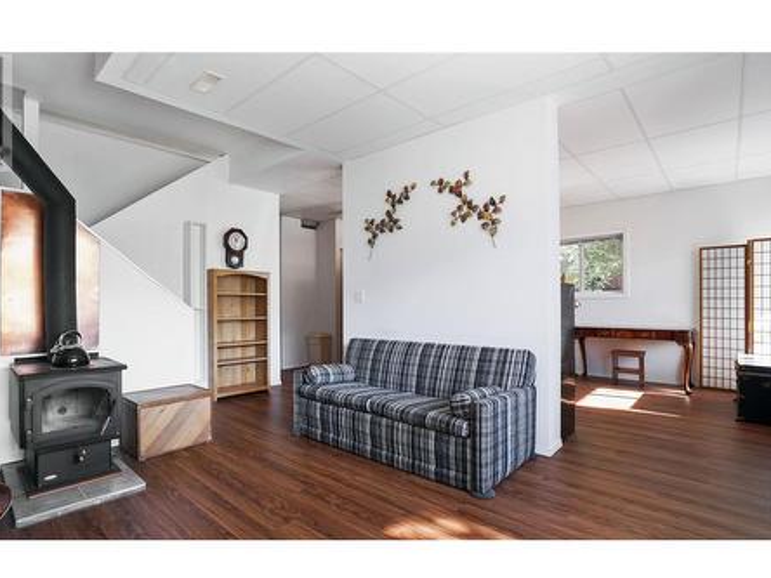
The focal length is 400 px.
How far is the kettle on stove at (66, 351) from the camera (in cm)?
265.3
